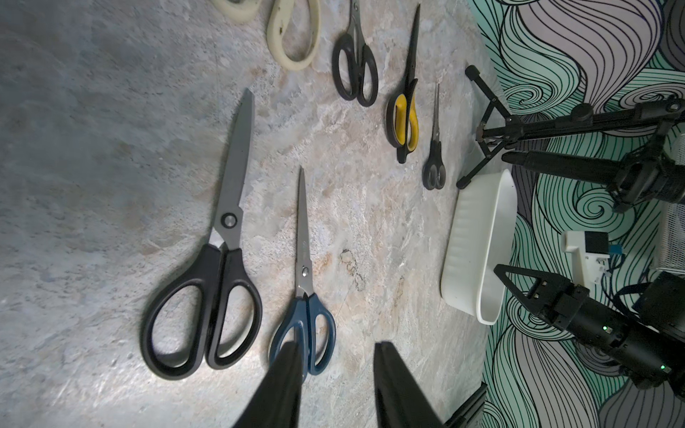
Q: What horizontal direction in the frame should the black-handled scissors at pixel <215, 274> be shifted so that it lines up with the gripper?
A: right
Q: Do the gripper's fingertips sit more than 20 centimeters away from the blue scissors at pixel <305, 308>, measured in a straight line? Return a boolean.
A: false
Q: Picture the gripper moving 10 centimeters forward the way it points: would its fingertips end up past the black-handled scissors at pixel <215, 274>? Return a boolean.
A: true
